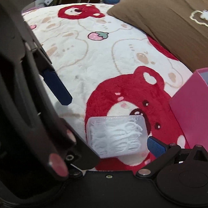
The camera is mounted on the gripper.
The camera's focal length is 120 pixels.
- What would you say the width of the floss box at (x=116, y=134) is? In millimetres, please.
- roughly 60 millimetres
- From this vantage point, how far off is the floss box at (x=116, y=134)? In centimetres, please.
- roughly 16.7 centimetres
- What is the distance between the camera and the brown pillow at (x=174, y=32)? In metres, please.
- roughly 0.295 metres
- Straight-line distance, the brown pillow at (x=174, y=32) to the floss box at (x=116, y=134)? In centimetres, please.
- roughly 39.0 centimetres
